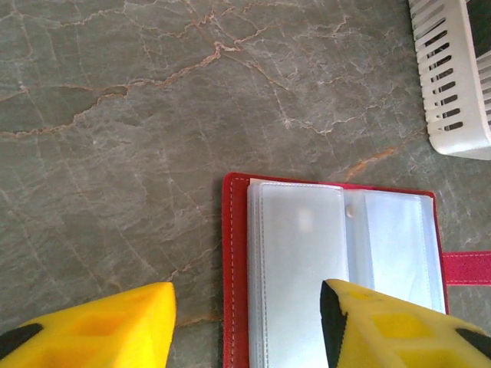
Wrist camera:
With respect to the fingers, the red card holder at 462,267 is located on the right.
Looking down the gripper's axis, the fingertips are behind the red card holder at 462,267 by 8.7 cm.
